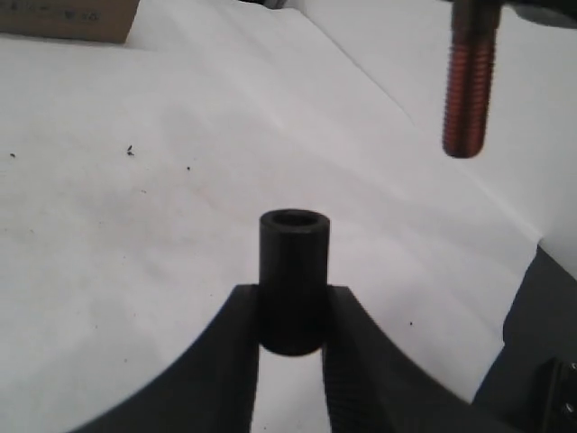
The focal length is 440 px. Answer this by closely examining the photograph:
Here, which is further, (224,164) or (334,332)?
(224,164)

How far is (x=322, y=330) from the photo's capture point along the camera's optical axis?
112mm

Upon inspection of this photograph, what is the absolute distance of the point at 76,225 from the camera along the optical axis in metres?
0.252

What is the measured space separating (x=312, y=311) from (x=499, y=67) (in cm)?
66.0

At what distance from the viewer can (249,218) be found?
13.21 inches

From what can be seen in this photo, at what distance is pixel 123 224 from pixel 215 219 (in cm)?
6.6

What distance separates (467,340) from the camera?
0.373 meters

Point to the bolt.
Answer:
(469, 90)

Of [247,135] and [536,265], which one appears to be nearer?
[247,135]

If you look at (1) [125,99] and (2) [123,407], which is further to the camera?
(1) [125,99]

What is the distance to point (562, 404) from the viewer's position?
14.38 inches

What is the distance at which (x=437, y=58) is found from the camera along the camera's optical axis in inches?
27.88

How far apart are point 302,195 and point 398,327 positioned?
137 mm

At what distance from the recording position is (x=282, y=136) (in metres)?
0.459

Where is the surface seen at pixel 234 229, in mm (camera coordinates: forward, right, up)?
(319, -39, -23)

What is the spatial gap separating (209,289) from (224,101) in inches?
9.20

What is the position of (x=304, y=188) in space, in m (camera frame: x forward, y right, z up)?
(0.409, 0.014, 0.008)

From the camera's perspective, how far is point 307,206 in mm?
392
